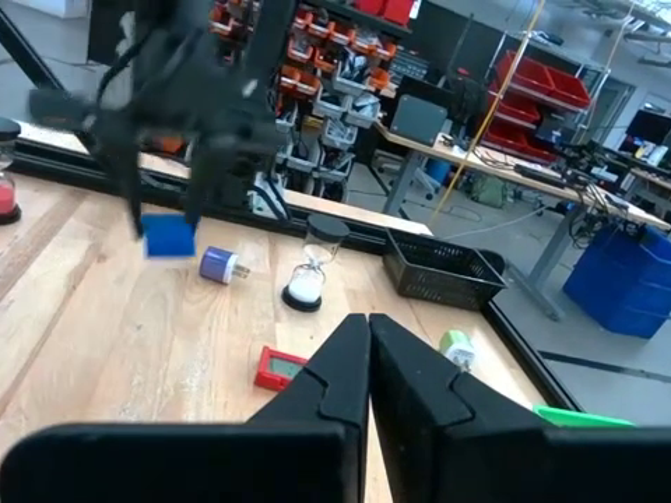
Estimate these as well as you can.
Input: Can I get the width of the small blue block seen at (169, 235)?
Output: 3.2 centimeters
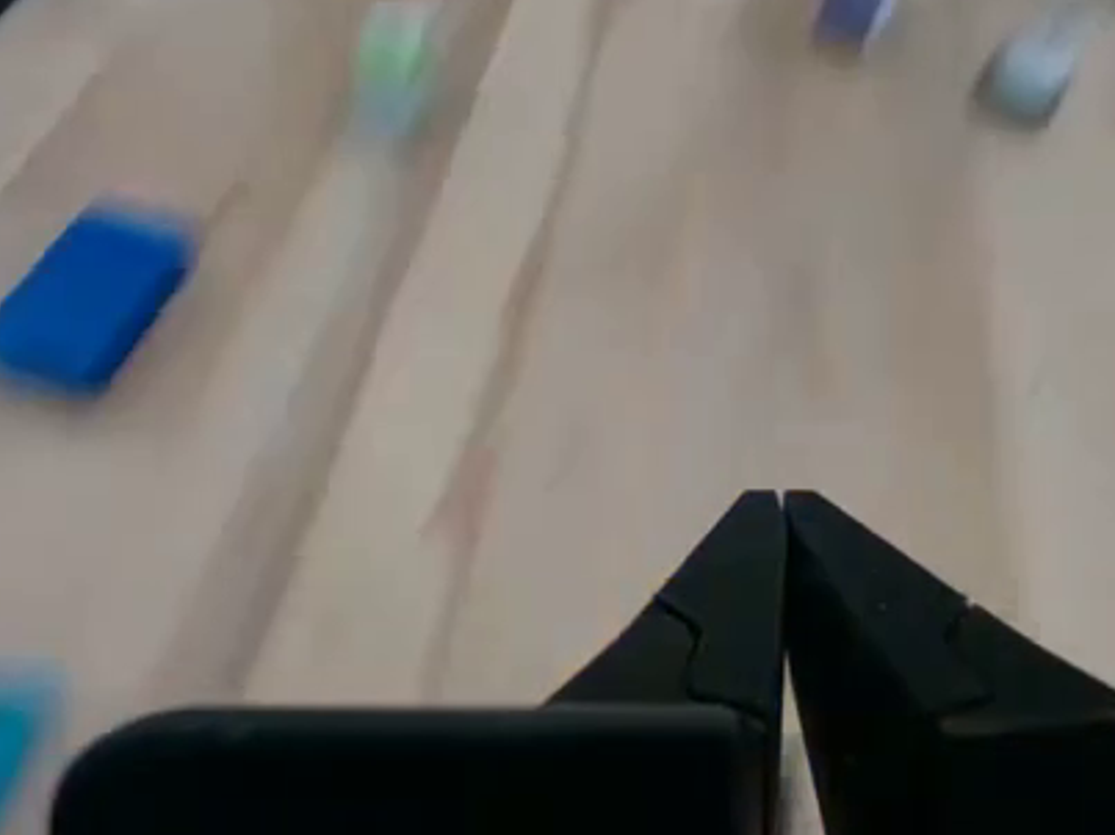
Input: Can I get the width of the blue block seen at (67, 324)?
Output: 4.0 centimeters
